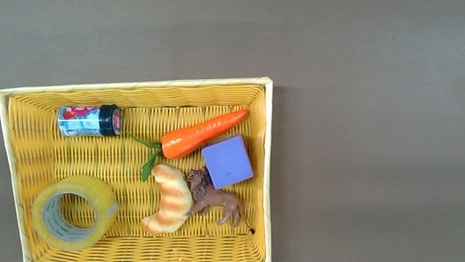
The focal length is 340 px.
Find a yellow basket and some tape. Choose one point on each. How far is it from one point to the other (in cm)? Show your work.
Yellow basket: pixel (203, 248), depth ≈ 55.6 cm
Tape: pixel (57, 231), depth ≈ 52.8 cm
Difference across the image ≈ 22.7 cm
Depth difference = 55.6 - 52.8 = 2.8 cm
Straight-line distance = sqrt(difference across the image^2 + depth difference^2) = sqrt(22.7^2 + 2.8^2) = 22.9 cm
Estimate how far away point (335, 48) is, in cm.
53.2
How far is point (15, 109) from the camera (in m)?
0.49
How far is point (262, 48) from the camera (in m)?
0.53
